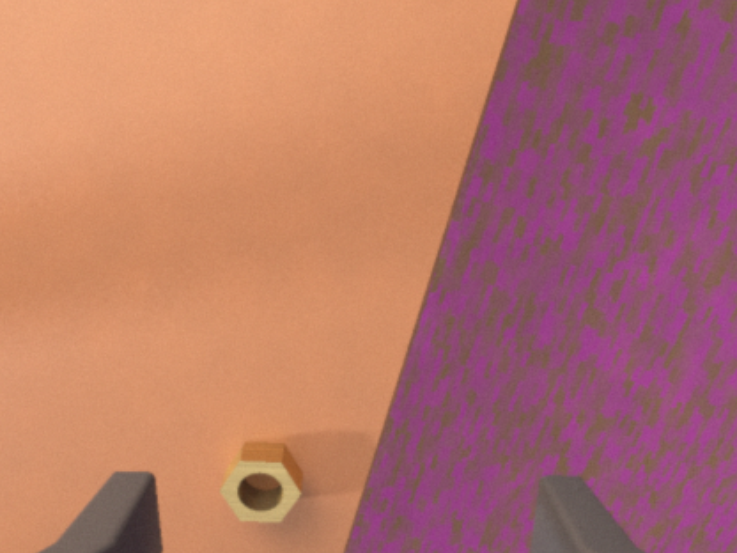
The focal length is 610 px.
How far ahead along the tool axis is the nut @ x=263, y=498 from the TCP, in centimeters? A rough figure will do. Around 13 cm to go.
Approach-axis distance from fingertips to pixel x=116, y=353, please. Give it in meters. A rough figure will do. 0.13 m forward.
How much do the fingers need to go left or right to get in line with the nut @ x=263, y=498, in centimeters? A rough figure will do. Something like 4 cm left.
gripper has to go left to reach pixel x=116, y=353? yes
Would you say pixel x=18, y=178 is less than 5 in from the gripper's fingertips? no
